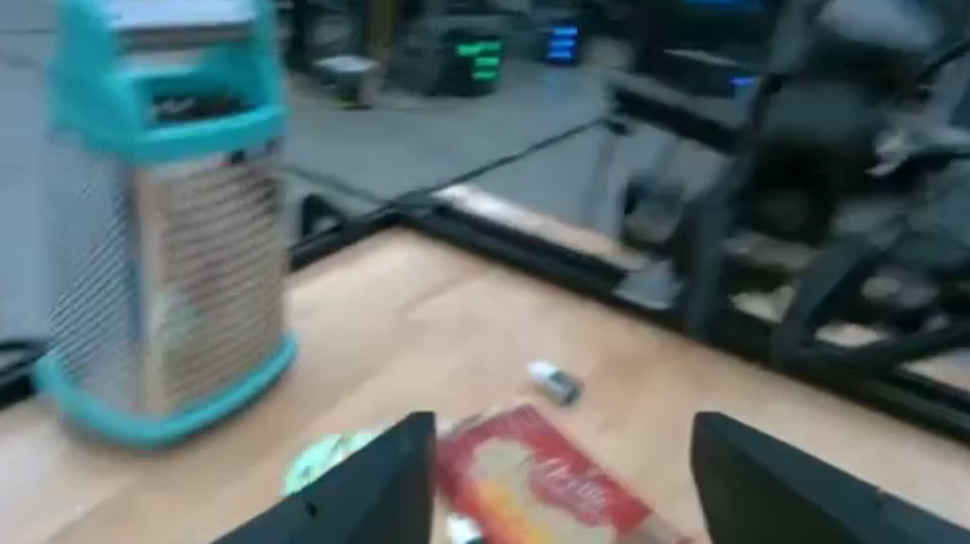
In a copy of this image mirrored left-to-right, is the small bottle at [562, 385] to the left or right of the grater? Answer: Left.
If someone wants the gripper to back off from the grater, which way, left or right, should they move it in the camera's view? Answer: Right.
